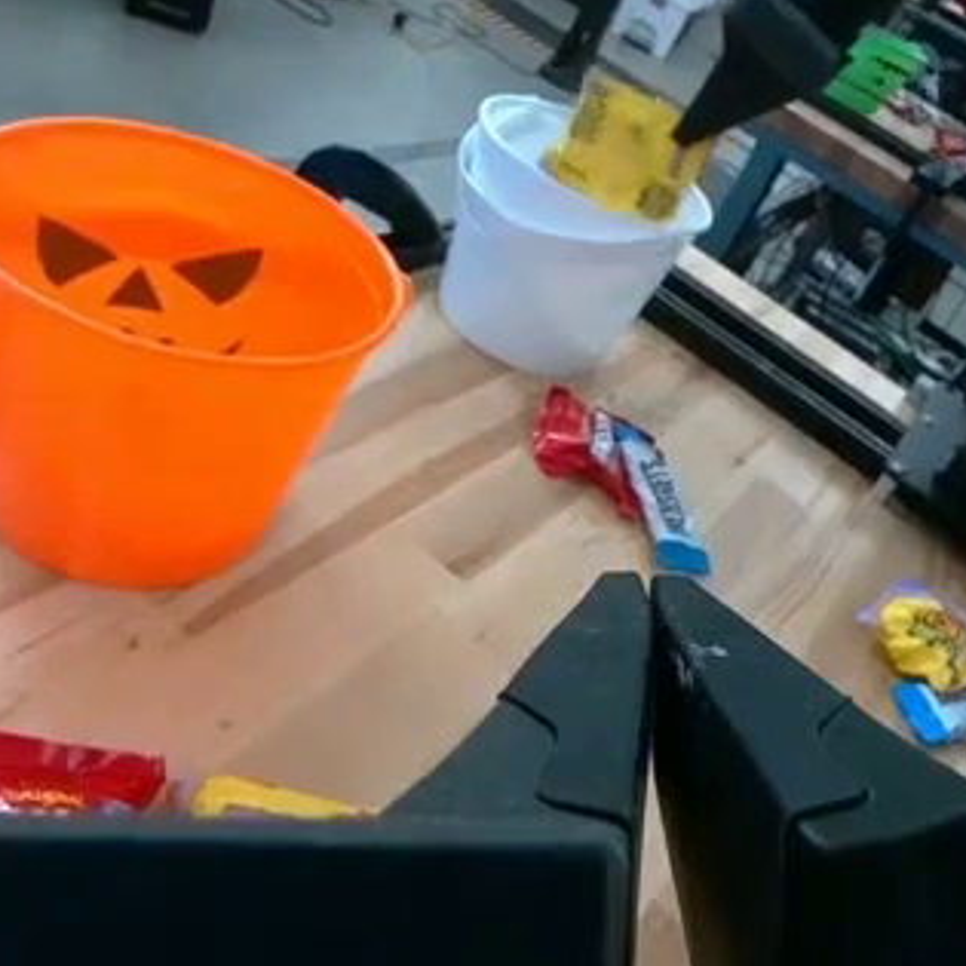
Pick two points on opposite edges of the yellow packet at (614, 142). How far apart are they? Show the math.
Actual span ~ 7.4 cm
Opposite edges: (573, 120), (691, 183)
Apparent span = sqrt((691 - 573)**2 + (183 - 120)**2) = 134 px
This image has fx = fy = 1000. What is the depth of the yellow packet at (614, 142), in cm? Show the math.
Depth = focal length * actual span / apparent span = 1000 * 7.4 / 134 = 55.2 cm
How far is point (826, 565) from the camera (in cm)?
56.3
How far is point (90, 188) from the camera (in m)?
0.368
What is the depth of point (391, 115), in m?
3.311
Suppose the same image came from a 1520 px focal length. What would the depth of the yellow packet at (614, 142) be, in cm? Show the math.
Depth = focal length * actual span / apparent span = 1520 * 7.4 / 134 = 83.9 cm
